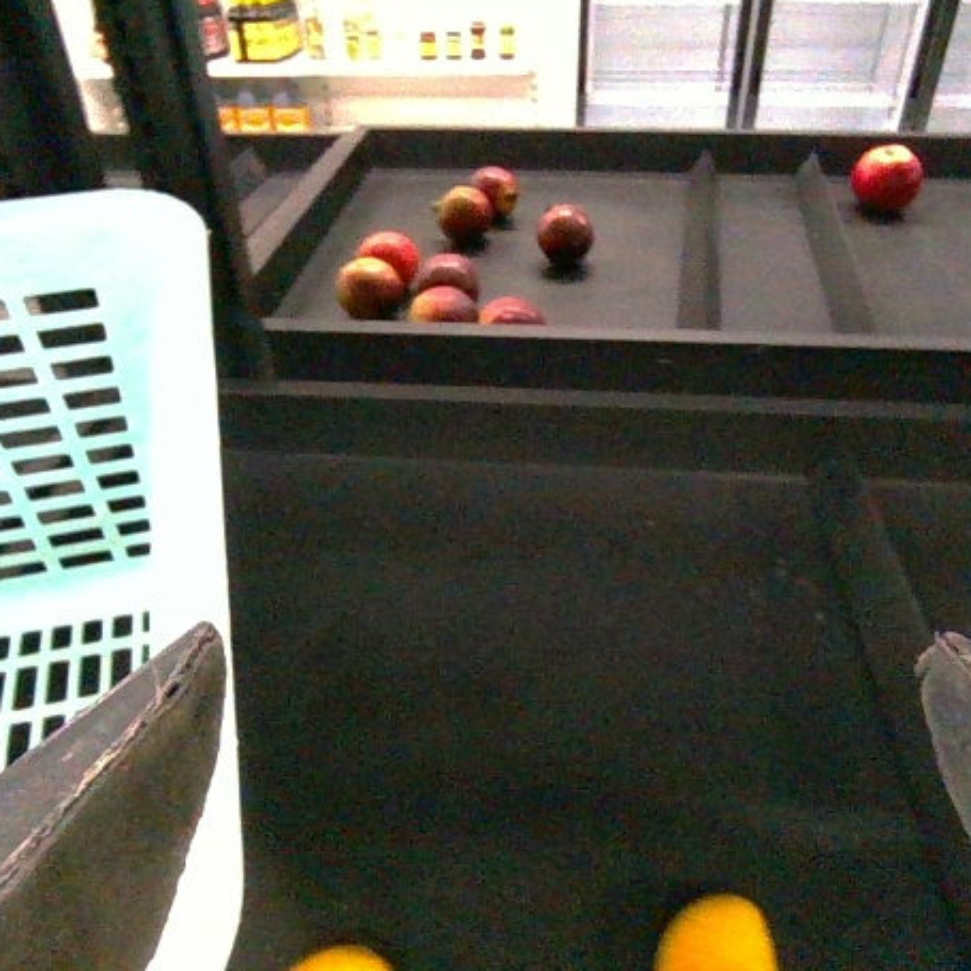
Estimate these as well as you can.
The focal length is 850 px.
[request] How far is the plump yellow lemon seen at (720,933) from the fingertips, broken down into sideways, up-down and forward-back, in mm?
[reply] right 98 mm, down 338 mm and forward 171 mm
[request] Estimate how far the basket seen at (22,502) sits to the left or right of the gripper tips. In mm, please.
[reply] left 218 mm
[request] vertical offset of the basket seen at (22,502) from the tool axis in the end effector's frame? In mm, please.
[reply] down 126 mm
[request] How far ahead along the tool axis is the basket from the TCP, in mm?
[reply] 233 mm
